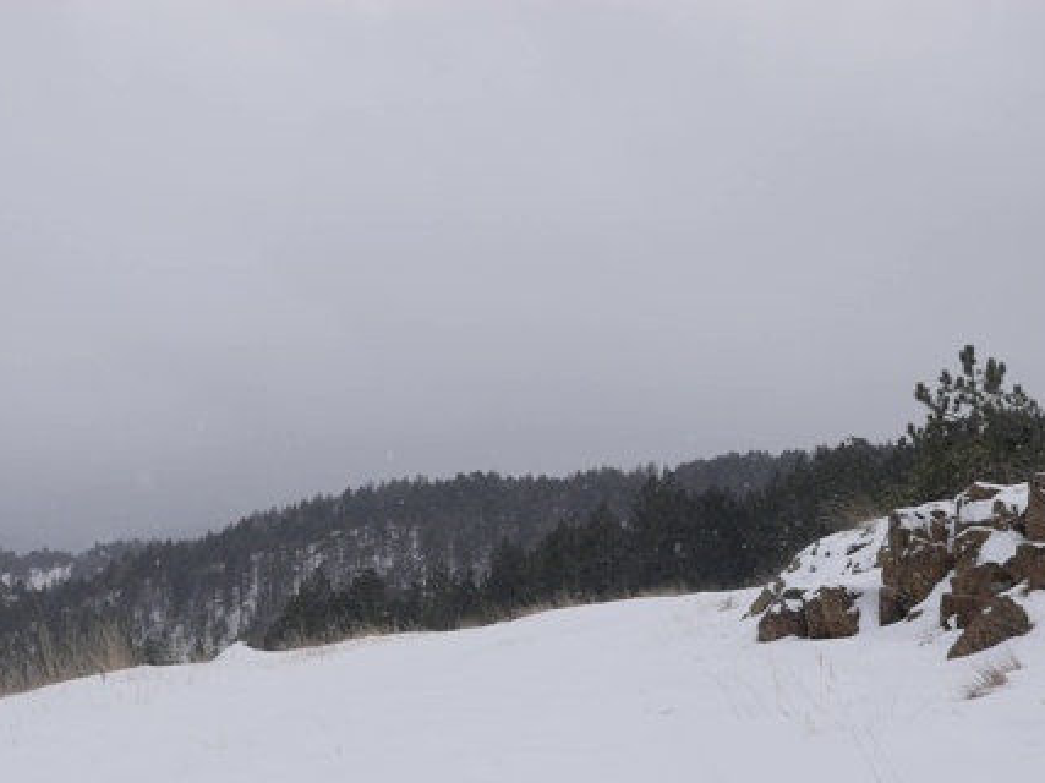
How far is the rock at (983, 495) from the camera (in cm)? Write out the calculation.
Edges: (956, 496), (1005, 487)
Real size ≈ 39.9 cm
Size in pixels = √((1005 − 956)² + (496 − 487)²) = 50 px
Focal length ≈ 770 px
Depth = focal length × real size ÷ size in pixels = 770 × 39.9 ÷ 50 = 614.5 cm
